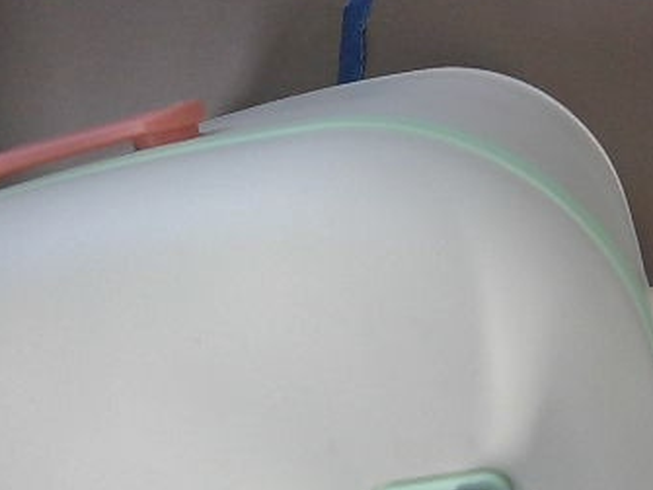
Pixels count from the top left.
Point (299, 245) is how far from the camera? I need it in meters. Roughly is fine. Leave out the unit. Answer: 0.15
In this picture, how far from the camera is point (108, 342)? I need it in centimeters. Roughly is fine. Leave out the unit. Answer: 17
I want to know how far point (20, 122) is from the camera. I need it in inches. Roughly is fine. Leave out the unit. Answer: 15
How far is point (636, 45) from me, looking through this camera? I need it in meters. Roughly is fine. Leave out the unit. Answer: 0.29
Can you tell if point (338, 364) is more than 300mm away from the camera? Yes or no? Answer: no
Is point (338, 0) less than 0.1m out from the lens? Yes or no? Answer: no
